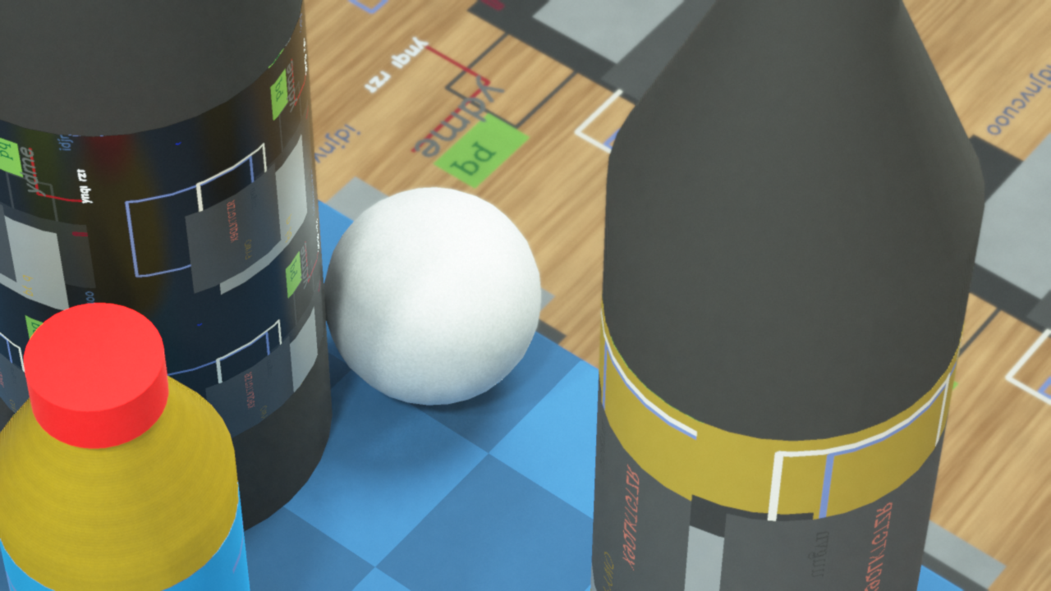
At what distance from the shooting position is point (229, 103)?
0.679 metres

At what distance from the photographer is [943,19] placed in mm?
2157

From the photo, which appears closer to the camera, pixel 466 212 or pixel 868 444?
pixel 868 444

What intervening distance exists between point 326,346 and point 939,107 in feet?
0.791

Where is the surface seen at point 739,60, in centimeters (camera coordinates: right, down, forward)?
(4.0, -4.4, 57.9)

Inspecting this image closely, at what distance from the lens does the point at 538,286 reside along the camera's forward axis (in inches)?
31.58

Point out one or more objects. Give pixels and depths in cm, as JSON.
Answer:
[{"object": "bottle", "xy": [116, 467], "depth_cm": 67.0}]

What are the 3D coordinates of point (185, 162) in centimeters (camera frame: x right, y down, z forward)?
(-7.5, -2.9, 68.4)

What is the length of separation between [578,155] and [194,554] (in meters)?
1.397

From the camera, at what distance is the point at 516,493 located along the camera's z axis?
31.57 inches

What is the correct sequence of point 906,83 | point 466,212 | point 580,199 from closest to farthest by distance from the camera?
point 906,83
point 466,212
point 580,199

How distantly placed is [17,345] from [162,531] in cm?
8.5

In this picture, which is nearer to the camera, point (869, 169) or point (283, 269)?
point (869, 169)

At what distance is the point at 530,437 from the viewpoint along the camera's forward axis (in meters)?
0.814

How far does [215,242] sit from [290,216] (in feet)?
0.084

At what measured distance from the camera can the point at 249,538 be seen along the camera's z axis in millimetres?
792

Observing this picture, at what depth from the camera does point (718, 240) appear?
59.4 cm

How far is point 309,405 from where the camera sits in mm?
786
